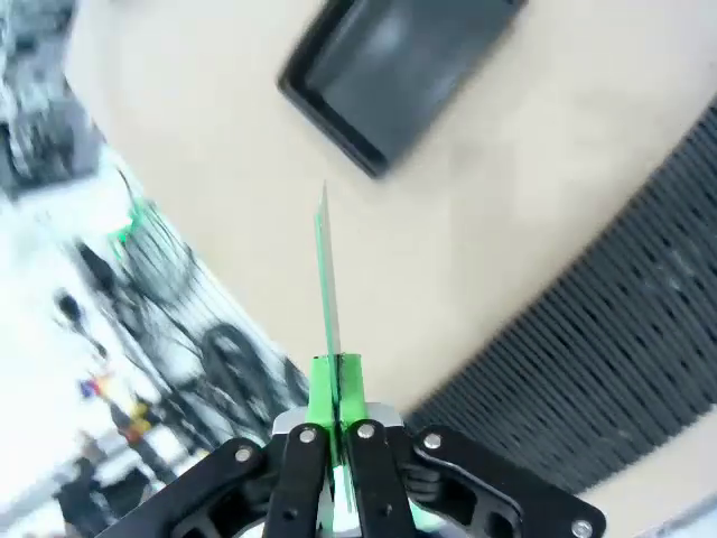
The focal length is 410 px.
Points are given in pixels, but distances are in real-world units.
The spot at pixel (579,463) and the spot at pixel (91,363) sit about 1.40 m from each other.
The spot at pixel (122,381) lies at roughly 1.03 m from the camera.
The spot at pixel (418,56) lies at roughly 0.29 m from the camera.
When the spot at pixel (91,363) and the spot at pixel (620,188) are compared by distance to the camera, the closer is the spot at pixel (620,188).
